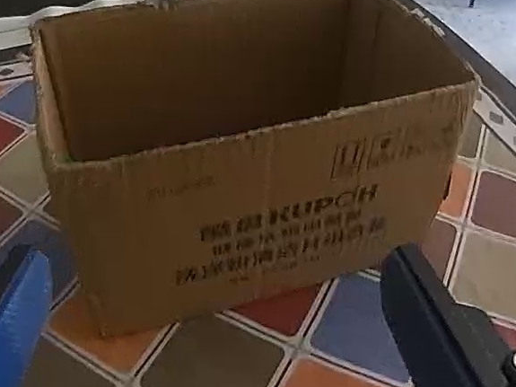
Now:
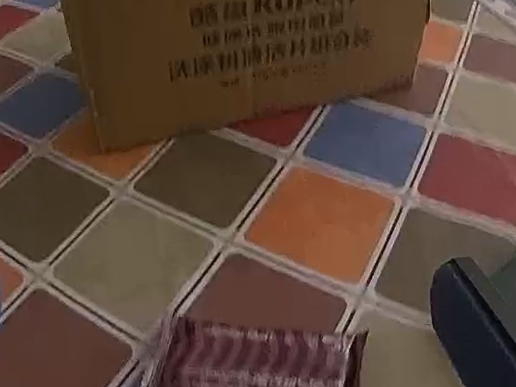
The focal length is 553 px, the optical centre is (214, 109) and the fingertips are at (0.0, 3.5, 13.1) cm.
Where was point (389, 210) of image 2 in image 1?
out of view
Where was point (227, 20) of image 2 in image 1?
[240, 232]
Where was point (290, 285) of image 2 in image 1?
out of view
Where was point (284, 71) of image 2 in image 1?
[295, 263]
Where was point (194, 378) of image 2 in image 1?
out of view
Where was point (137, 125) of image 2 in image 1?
[141, 318]
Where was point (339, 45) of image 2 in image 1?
[354, 235]
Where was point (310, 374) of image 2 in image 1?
out of view
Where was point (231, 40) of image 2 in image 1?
[242, 248]
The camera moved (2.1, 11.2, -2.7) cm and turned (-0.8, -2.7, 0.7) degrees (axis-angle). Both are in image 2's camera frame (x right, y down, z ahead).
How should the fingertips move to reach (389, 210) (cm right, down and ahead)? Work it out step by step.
In image 1: out of view, so can't triangulate
Depth ≈ 29.8 cm
Right of the camera ≈ 9.9 cm
Down from the camera ≈ 5.7 cm
Offset = (right, down, depth) − fingertips = (9.9, 5.7, 29.8) − (0.0, 3.5, 13.1) = (9.9, 2.2, 16.7) cm
Between the fingers? no
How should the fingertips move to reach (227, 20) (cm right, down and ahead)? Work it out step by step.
In image 1: (240, 232)
Lens distortion: small
With the camera's turn undone = (240, 232) rotated by (0.8, 2.7, -0.7) degrees = (268, 224)
Parallax in y = 224 − 20 = 204 px
Pixels from centre = 224 − 109 = 115 px
Depth = (focal length × move down − pixels from centre × move ahead) ÷ parallax = (553 × 11.2 − 115 × (-2.7)) ÷ 204 = (6193.6 − (-310.5)) ÷ 204 = 6504.1 ÷ 204 = 31.9 cm
Right of the camera = (x − centre x) × depth ÷ focal length = (227 − 214) × 31.9 ÷ 553 = 0.7 cm
Down from the camera = (y − centre y) × depth ÷ focal length = (20 − 109) × 31.9 ÷ 553 = -5.1 cm
Offset = (right, down, depth) − fingertips = (0.7, -5.1, 31.9) − (0.0, 3.5, 13.1) = (0.7, -8.6, 18.8) cm
Between the fingers? no
